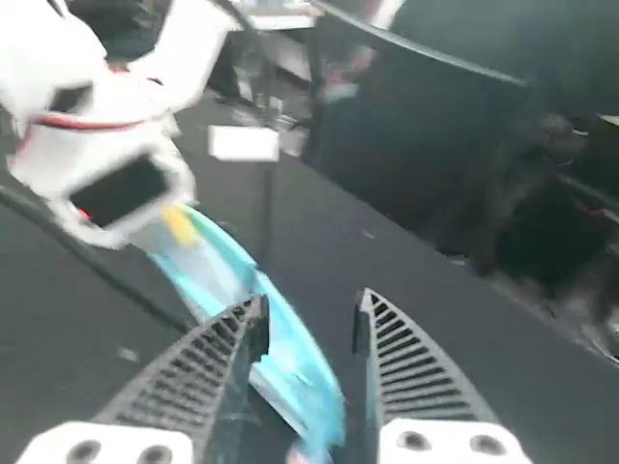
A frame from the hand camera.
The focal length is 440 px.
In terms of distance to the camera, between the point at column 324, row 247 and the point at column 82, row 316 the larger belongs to the point at column 324, row 247.
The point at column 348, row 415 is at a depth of 0.36 m.
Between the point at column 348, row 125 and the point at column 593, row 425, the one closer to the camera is the point at column 593, row 425.
